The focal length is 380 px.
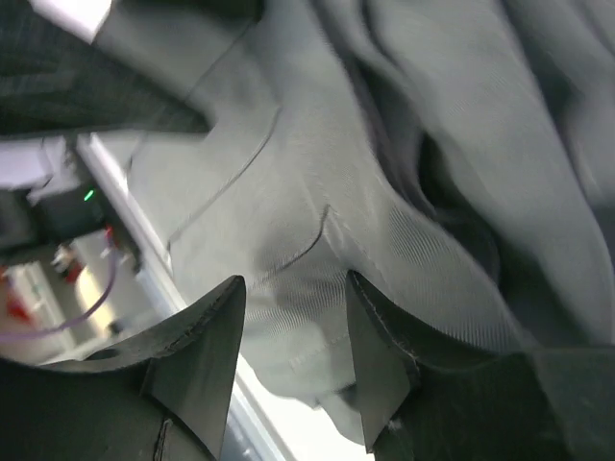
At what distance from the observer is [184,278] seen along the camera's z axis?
21.1cm

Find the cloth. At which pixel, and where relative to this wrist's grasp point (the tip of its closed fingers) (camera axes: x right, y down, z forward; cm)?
(293, 307), offset (-0.2, 1.3, 1.6)

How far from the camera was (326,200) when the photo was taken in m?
0.135

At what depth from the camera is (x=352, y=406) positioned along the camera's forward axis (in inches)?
6.84

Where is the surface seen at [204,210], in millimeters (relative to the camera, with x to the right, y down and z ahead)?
(-50, -11, 182)

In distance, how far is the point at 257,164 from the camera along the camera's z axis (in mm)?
155

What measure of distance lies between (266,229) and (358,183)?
5.0cm

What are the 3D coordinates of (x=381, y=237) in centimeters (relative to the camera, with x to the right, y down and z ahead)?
(2.4, 0.1, 12.7)

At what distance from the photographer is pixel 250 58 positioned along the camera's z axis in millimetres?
142

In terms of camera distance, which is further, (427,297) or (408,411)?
(427,297)

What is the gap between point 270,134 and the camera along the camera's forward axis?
0.487ft

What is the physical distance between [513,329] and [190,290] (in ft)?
0.528

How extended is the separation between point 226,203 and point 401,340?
113mm

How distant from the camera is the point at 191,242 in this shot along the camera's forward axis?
7.66 inches

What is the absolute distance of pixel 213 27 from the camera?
0.141 metres

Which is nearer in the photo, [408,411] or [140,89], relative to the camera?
[408,411]

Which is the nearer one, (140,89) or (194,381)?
(194,381)

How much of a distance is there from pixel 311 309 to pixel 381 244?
0.049 m
